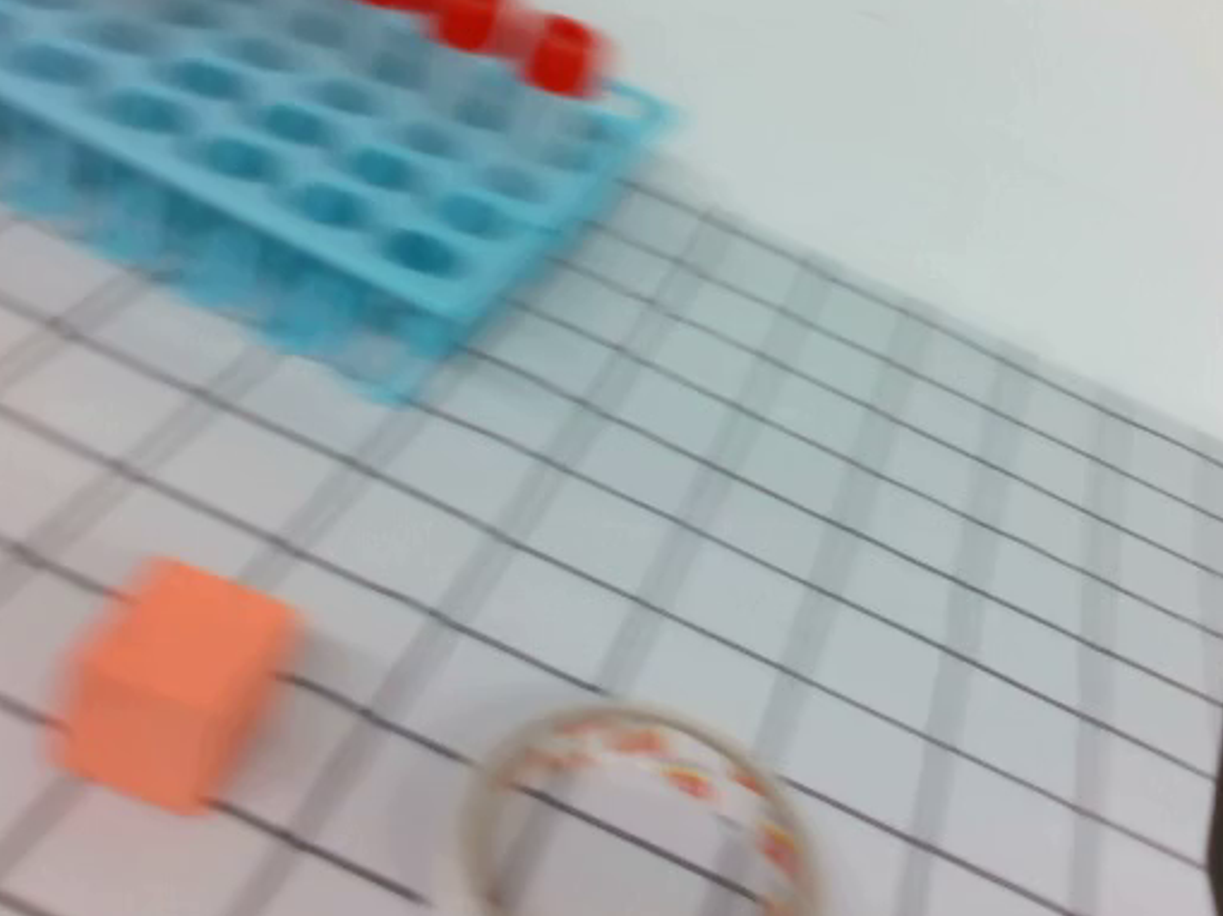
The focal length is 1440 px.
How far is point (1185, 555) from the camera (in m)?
0.58
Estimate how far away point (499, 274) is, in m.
0.46
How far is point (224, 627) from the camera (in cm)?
32.7
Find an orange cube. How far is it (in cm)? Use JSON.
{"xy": [178, 679], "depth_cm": 31.3}
